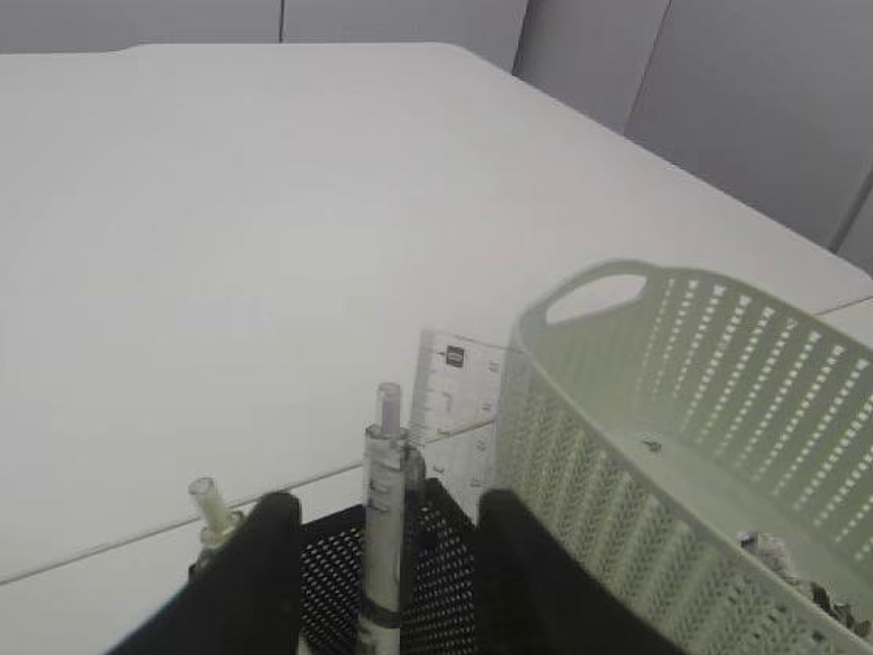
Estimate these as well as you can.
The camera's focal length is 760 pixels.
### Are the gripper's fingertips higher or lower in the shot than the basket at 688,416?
lower

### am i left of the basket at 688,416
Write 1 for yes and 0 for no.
1

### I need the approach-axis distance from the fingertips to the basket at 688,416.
10.1 in

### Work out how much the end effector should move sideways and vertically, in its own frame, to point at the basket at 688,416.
right 6.2 in, down 4.1 in

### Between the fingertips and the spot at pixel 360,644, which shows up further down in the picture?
the spot at pixel 360,644

